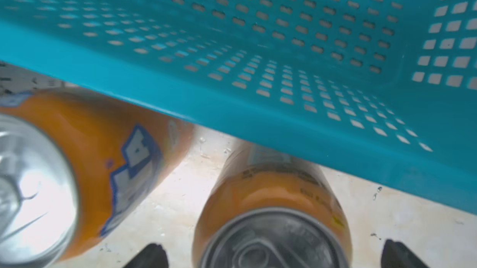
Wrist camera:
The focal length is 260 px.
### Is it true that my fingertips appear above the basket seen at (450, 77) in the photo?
no

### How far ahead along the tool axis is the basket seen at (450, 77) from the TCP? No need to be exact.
roughly 0.08 meters

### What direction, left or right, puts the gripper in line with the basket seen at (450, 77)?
right

